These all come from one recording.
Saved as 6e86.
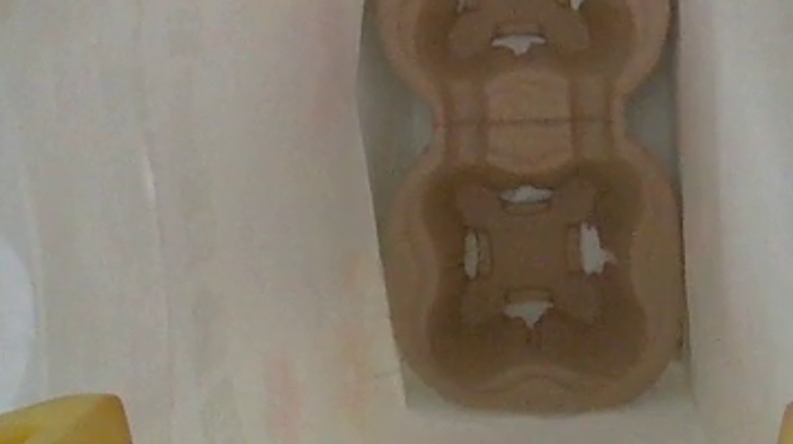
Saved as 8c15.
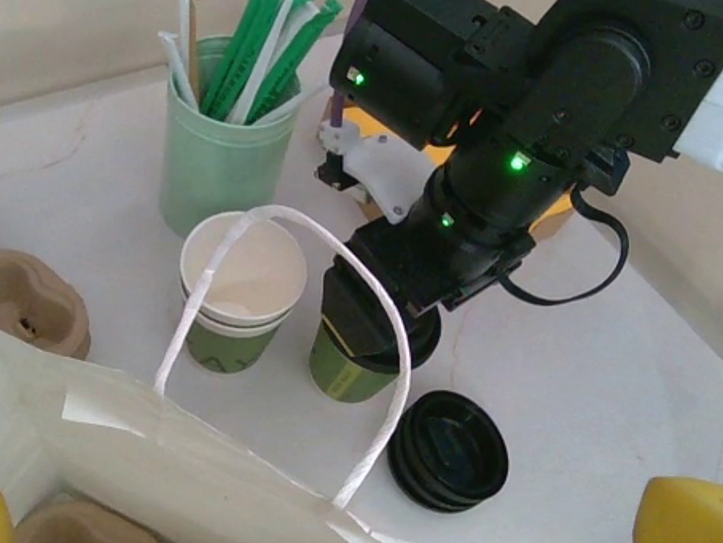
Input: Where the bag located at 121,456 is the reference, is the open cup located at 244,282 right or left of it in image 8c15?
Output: Right
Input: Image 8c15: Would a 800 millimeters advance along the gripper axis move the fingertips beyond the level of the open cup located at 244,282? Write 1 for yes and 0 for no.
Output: 1
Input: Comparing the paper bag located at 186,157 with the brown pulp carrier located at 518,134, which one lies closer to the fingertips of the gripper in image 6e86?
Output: The paper bag
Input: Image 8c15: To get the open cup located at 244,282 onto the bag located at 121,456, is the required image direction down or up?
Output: Down
